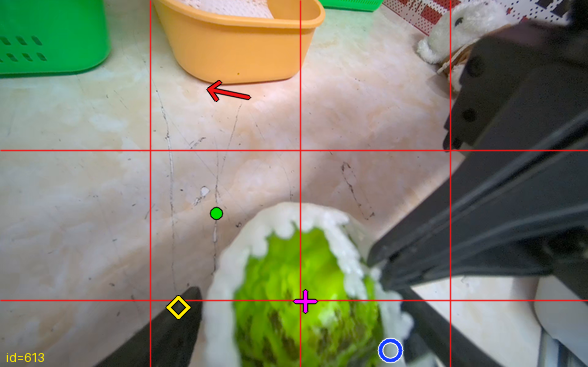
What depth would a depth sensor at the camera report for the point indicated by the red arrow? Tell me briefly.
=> That's 0.208 metres.
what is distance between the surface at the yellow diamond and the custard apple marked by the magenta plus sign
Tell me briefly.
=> Approximately 0.051 metres.
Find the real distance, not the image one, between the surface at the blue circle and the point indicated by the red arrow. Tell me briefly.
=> It comes to 0.231 metres.
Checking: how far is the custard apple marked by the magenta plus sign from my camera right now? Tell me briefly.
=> 0.064 metres or so.
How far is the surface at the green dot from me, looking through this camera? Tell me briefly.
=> Approximately 0.147 metres.
